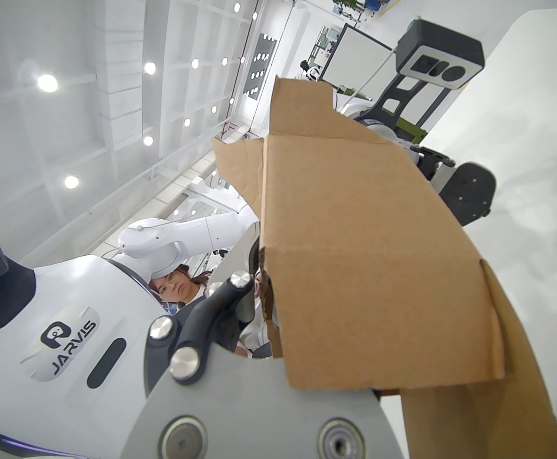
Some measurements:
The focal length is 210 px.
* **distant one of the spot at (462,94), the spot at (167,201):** the spot at (167,201)
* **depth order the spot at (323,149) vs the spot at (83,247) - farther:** the spot at (83,247)
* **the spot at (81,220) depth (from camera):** 3.77m
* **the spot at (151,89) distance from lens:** 4.13m
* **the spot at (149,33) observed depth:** 3.62m
